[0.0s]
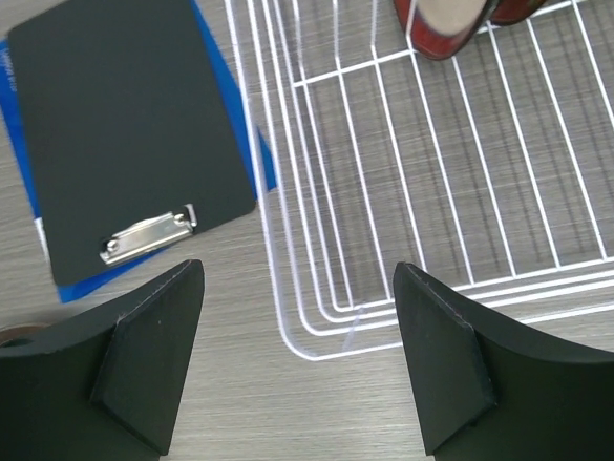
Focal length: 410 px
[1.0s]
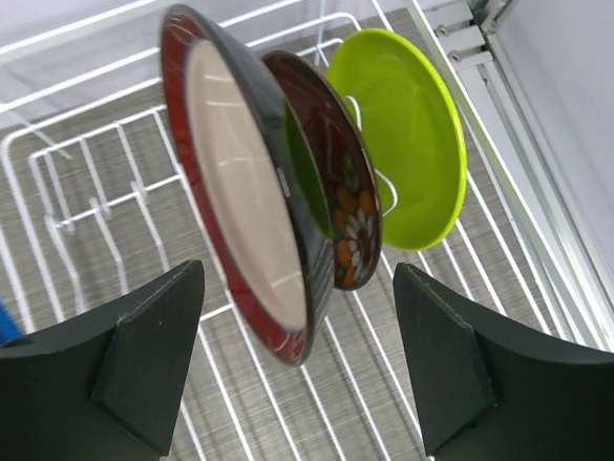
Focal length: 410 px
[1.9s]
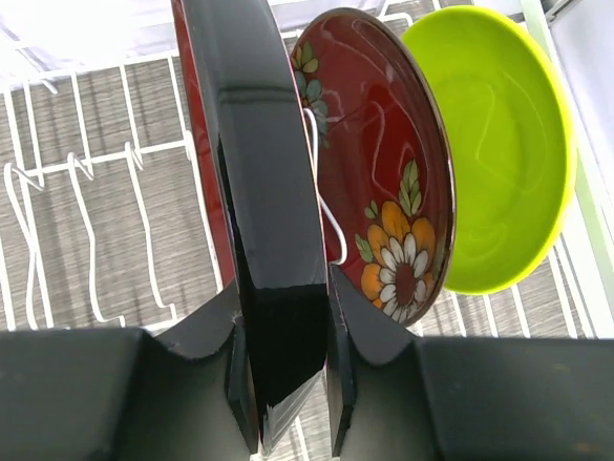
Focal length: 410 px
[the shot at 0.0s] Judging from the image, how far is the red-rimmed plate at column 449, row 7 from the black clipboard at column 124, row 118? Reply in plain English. Just about 0.313 m.
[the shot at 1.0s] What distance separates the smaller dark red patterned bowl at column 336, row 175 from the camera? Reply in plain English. It's 0.232 m away.
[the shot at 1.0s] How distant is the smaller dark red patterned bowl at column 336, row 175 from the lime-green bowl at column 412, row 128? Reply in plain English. About 0.067 m, straight-line.
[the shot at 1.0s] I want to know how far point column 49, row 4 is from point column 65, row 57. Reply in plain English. 0.054 m or so.
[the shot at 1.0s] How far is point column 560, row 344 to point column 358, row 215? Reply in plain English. Around 0.160 m.
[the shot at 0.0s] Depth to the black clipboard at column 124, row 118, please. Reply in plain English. About 0.407 m from the camera.
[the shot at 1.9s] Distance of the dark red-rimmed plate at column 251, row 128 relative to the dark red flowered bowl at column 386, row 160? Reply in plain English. Around 0.105 m, point to point.
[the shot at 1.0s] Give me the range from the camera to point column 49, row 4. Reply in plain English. 0.247 m.
